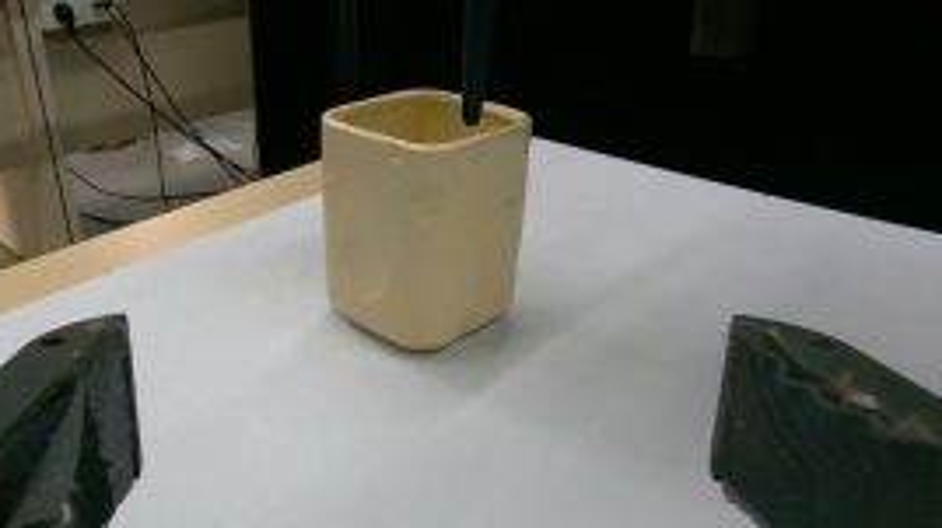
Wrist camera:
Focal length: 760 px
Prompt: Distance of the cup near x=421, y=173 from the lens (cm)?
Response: I'd say 33.3 centimetres.

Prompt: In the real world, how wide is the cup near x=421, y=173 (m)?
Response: Around 0.096 metres across.

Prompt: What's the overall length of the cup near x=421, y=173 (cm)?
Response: close to 13.8 centimetres

